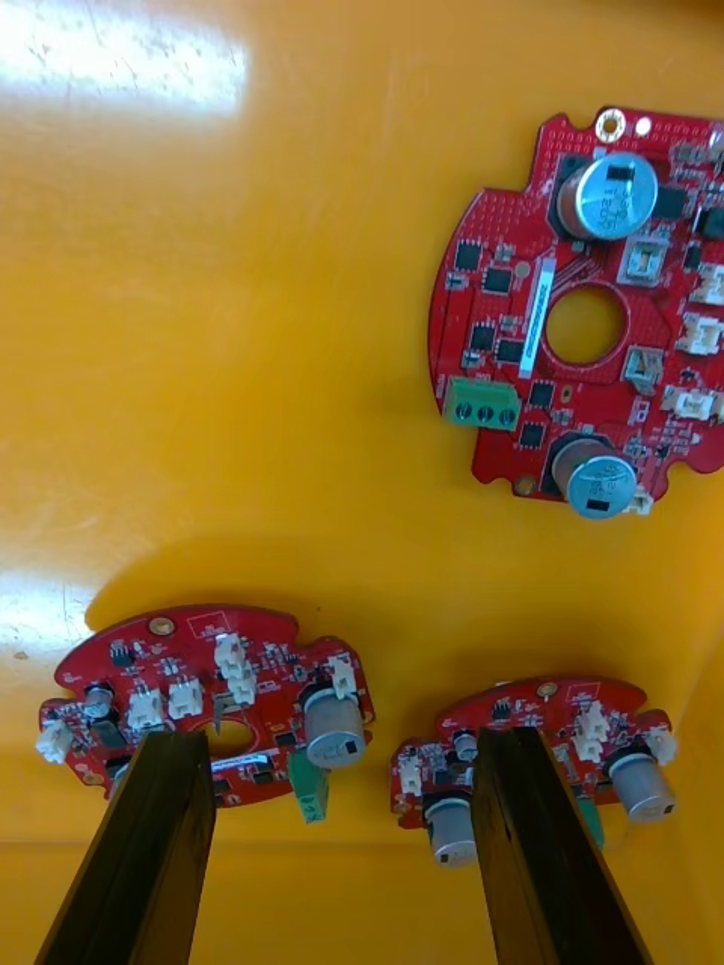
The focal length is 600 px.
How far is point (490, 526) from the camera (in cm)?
16.7
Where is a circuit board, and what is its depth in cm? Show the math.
Location: (172, 668)
Opposite edges: (41, 706), (371, 706)
Size in pixels = 371 - 41 = 330 px
Physical size ~ 9.4 cm
Depth = focal length * physical size / size in pixels = 600 * 9.4 / 330 = 17.1 cm
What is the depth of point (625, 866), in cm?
21.0
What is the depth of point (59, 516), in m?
0.154
